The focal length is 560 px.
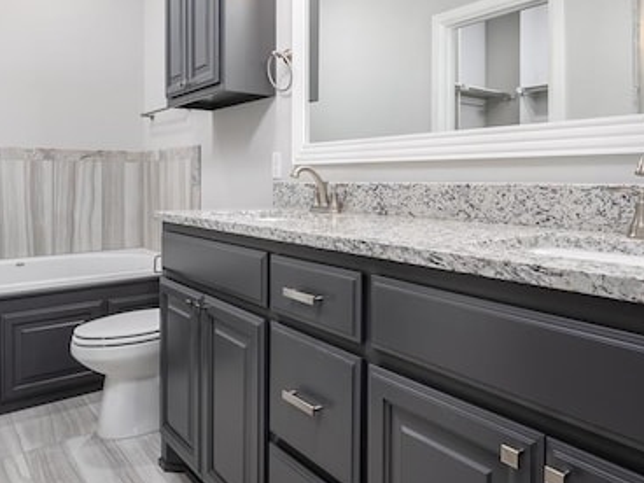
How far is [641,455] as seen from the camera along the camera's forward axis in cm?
68

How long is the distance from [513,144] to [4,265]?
2.83 metres

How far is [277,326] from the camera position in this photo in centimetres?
133

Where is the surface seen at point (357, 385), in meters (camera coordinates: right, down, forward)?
(0.07, 0.28, 1.09)

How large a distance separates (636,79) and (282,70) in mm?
1384

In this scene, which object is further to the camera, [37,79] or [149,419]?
[37,79]

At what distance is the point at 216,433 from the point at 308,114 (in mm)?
1242

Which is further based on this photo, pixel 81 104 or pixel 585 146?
pixel 81 104

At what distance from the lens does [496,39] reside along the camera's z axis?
1.54 m

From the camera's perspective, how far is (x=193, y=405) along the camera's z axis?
1729mm

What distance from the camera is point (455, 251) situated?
35.3 inches

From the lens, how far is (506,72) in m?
1.52

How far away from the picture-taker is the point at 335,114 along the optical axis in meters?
2.11

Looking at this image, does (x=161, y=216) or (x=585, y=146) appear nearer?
(x=585, y=146)

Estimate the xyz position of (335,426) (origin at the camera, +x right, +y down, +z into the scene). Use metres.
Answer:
(0.03, 0.38, 1.16)

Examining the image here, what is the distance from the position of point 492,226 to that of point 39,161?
9.60 ft

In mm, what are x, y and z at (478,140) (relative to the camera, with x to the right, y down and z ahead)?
(432, -278, 1563)

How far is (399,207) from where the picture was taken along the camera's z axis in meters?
1.77

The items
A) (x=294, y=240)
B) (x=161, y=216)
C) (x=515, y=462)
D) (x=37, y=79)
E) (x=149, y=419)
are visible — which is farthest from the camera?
(x=37, y=79)

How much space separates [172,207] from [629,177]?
8.73ft

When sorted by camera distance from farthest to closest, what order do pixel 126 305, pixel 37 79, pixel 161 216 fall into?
pixel 37 79
pixel 126 305
pixel 161 216

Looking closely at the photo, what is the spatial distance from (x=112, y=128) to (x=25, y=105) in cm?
53

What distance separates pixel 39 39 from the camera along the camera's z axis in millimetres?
3342
